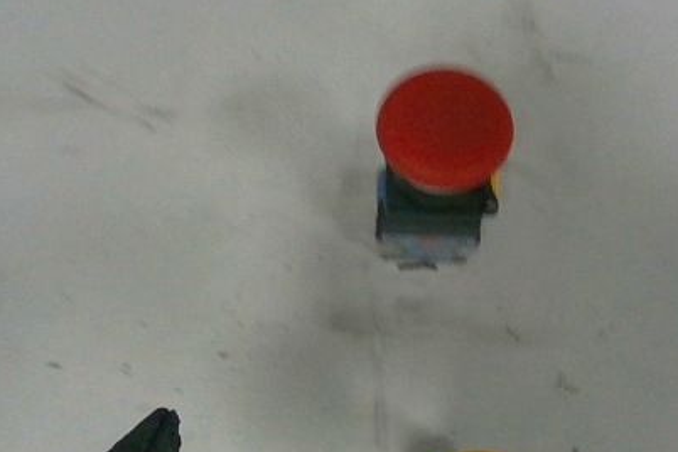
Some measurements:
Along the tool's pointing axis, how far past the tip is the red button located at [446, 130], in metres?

Looks like 0.102 metres.

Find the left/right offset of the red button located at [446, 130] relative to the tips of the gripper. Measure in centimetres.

About 1.2 centimetres to the right, I think.

